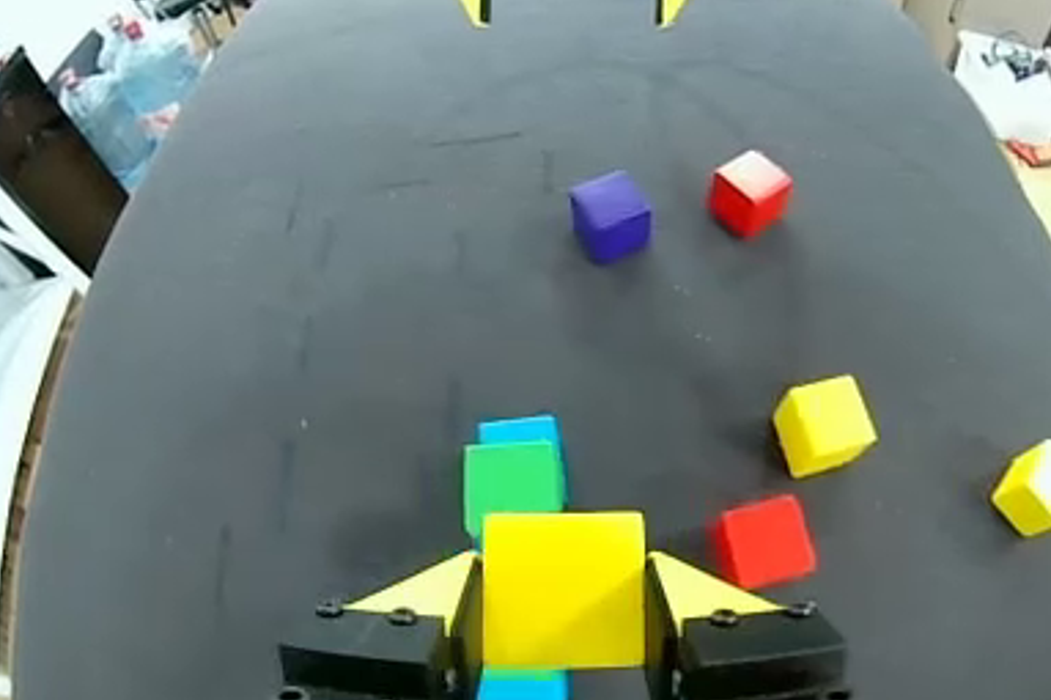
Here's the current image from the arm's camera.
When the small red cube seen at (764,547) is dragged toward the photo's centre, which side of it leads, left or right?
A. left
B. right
A. left
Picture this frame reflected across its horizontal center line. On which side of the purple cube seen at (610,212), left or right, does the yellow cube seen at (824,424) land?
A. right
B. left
A. right
